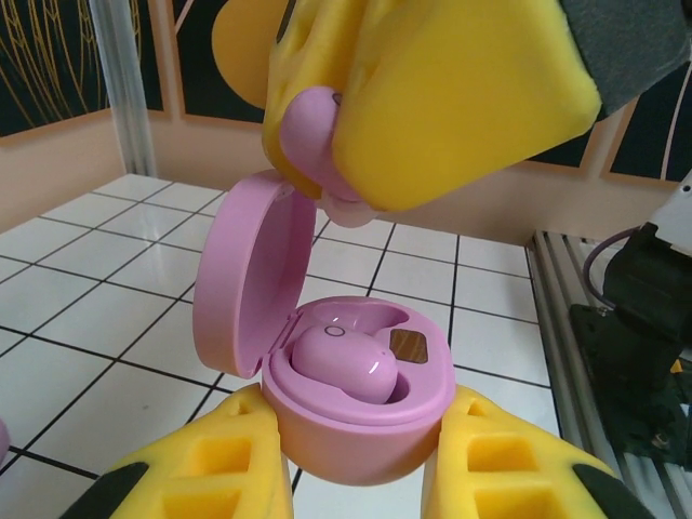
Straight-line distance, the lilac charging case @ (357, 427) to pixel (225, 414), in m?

Approx. 0.024 m.

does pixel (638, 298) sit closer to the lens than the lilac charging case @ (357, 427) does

No.

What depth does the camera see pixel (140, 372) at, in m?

Approx. 0.387 m.

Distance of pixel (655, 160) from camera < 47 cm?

No.

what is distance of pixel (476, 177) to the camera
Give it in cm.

Approx. 6.8 cm.

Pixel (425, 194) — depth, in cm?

Approx. 7.0 cm.

